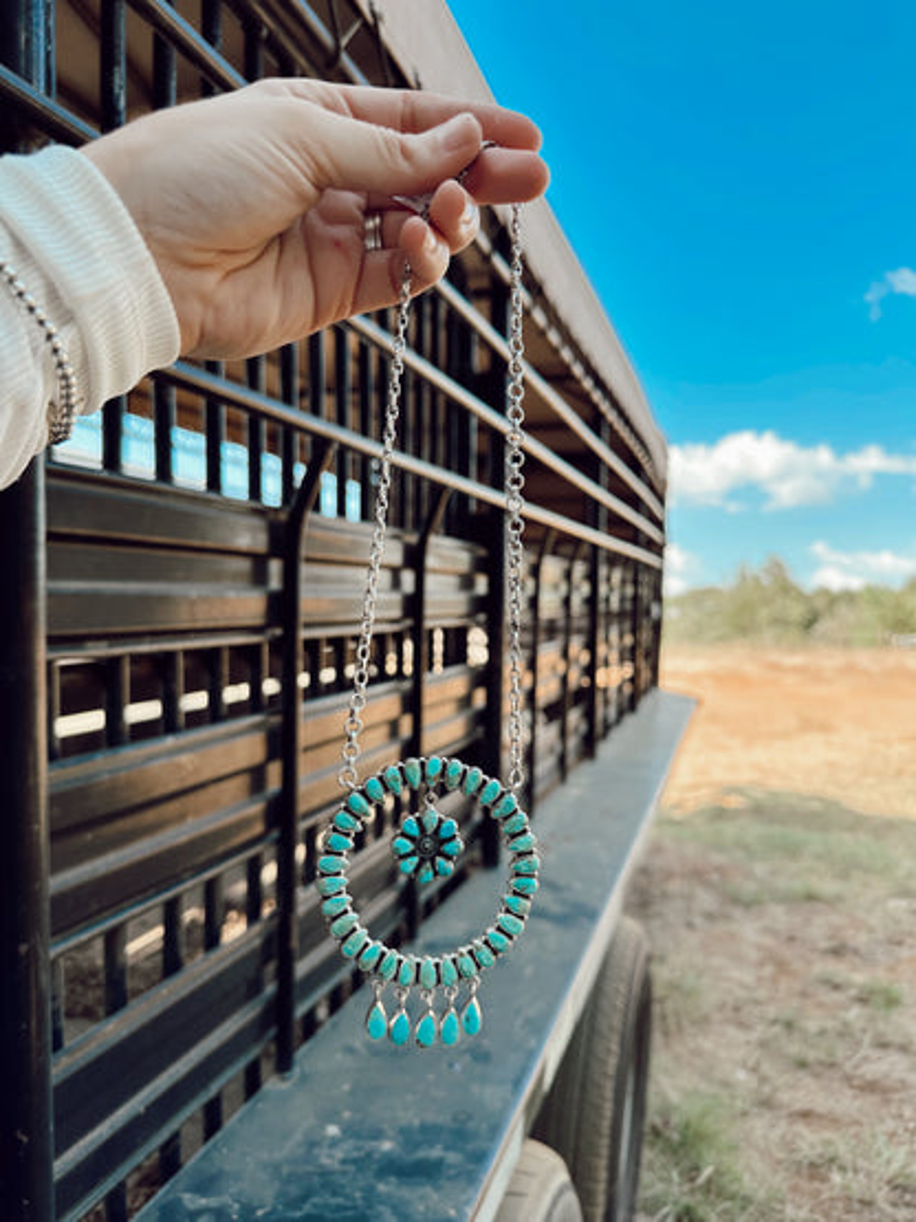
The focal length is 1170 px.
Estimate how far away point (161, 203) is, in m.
0.367
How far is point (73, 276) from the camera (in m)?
0.334
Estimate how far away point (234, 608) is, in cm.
53.5
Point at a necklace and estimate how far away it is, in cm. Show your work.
Position in the image: (437, 773)
Edges: (417, 1044), (516, 205)
Size in the image = √((516 - 417)² + (1044 - 205)²) = 845 px
Physical size ≈ 30.0 cm
Distance from the camera = focal length · physical size / size in the image = 1170 · 30.0 / 845 = 41.5 cm
